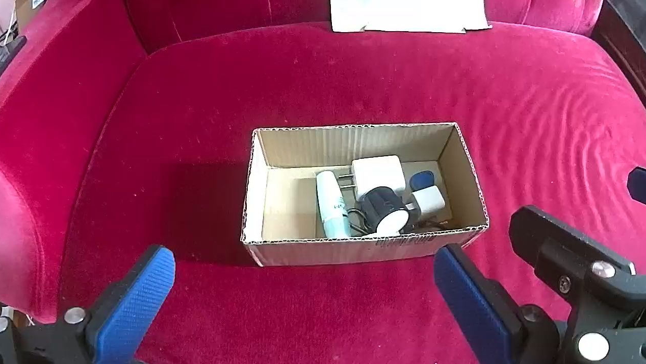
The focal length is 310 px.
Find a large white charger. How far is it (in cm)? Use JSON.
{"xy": [379, 174], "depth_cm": 31.1}
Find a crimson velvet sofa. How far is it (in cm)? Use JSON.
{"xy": [358, 75], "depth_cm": 42.9}
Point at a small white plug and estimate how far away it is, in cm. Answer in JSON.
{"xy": [430, 200], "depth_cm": 28.6}
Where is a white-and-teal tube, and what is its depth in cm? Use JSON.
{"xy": [331, 205], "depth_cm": 29.9}
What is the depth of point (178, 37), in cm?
55.0
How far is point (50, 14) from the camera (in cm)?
31.7
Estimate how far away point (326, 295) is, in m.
0.274
